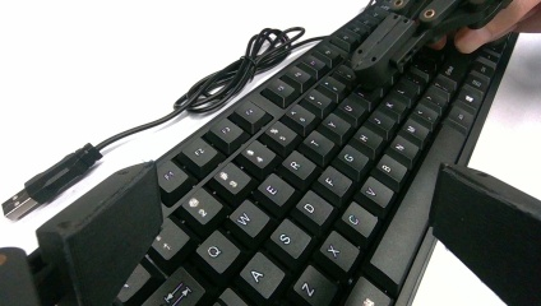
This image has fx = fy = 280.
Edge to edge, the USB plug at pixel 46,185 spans 1.3 centimeters.
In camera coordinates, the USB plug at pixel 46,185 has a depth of 13.1 centimeters.
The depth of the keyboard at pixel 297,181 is 13.7 centimeters.
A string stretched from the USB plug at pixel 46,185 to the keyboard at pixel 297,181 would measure 12.1 centimeters.
